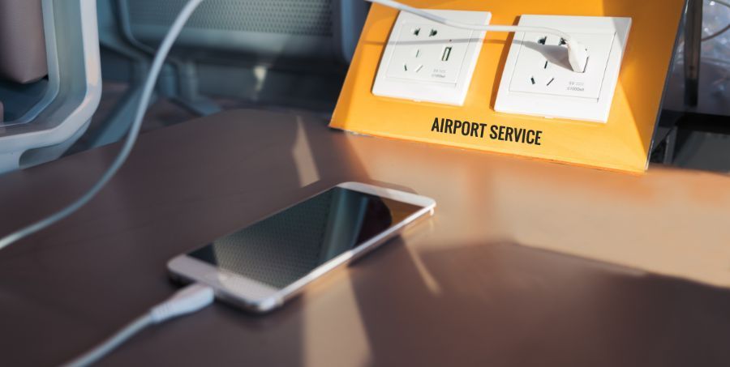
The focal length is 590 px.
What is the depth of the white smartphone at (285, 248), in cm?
37.1
